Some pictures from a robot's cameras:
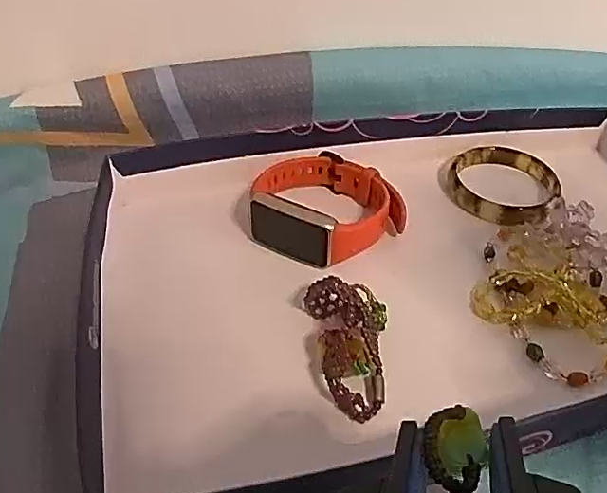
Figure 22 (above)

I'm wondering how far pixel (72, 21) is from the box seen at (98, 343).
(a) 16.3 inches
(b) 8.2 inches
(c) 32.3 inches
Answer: (b) 8.2 inches
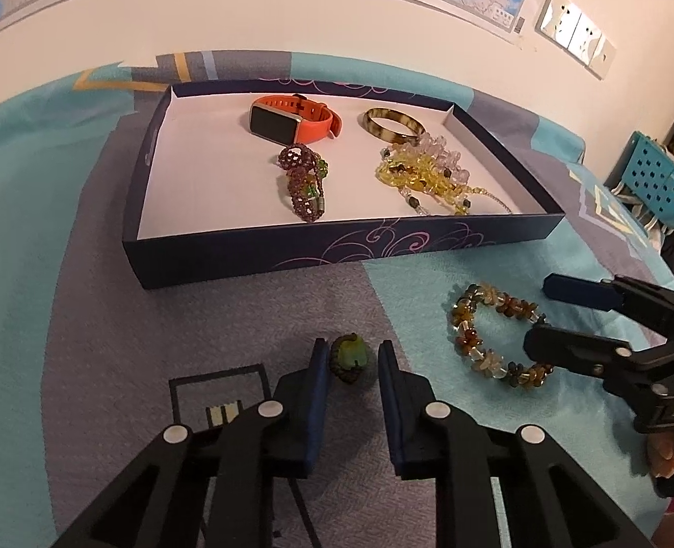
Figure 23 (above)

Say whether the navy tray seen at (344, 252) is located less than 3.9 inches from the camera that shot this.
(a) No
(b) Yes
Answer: (a) No
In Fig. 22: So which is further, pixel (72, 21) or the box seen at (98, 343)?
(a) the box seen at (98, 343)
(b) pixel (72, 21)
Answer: (b) pixel (72, 21)
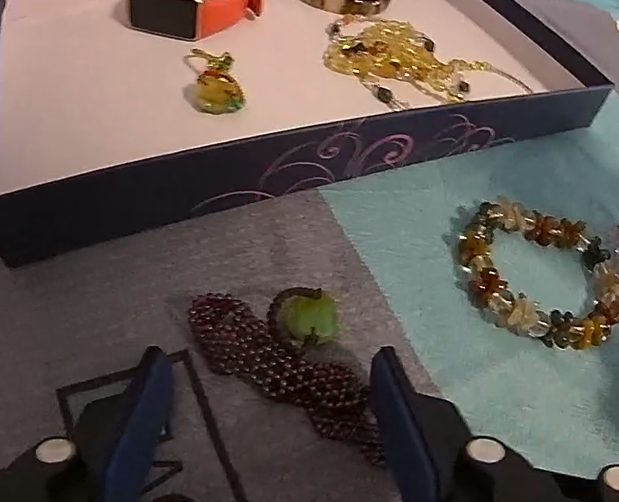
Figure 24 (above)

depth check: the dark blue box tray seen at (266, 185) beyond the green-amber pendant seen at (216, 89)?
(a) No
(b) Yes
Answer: (a) No
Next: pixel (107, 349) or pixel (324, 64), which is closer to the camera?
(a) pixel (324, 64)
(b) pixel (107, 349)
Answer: (b) pixel (107, 349)
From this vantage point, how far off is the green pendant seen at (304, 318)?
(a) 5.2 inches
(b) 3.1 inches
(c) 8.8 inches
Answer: (a) 5.2 inches
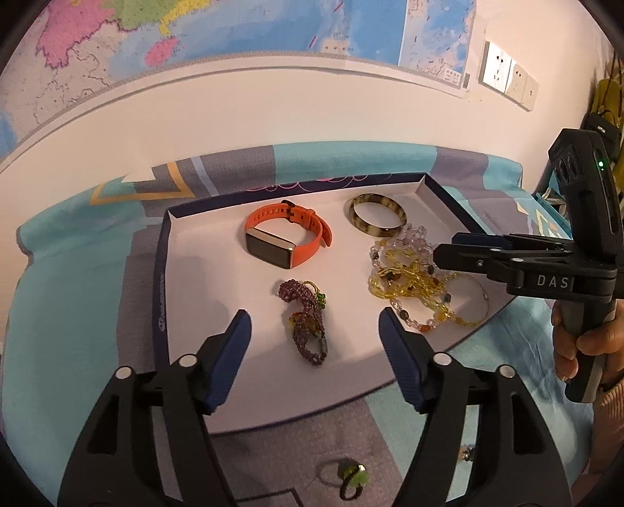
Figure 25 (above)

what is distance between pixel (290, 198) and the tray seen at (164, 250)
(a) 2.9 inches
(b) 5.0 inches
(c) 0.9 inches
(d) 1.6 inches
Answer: (b) 5.0 inches
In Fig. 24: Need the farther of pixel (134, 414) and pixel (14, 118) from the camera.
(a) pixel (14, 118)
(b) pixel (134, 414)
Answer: (a) pixel (14, 118)
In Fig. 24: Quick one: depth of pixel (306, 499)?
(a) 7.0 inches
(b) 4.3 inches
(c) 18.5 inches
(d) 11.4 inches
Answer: (b) 4.3 inches
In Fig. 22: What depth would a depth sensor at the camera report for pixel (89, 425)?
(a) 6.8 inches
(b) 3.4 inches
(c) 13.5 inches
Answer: (a) 6.8 inches
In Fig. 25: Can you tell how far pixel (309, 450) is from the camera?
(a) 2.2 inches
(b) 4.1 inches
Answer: (b) 4.1 inches
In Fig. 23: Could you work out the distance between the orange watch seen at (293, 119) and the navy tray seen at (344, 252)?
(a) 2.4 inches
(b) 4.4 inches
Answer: (b) 4.4 inches
